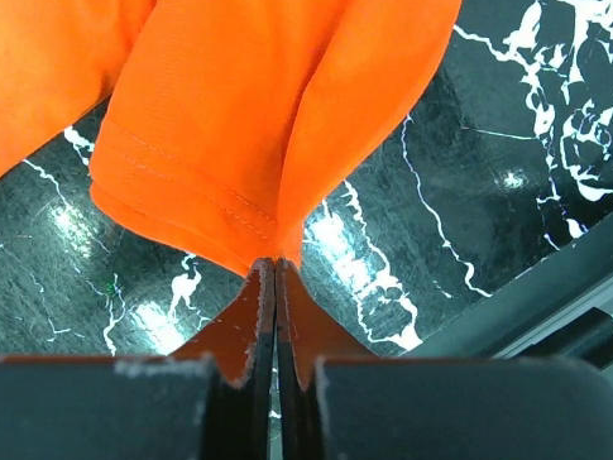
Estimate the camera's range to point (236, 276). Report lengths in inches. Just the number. 7.6
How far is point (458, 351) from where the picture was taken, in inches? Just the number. 9.1
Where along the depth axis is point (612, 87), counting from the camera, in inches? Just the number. 7.9
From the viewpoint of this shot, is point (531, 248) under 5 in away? No
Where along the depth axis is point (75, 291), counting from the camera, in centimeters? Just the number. 18.2
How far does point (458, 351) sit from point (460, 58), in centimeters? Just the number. 12.9
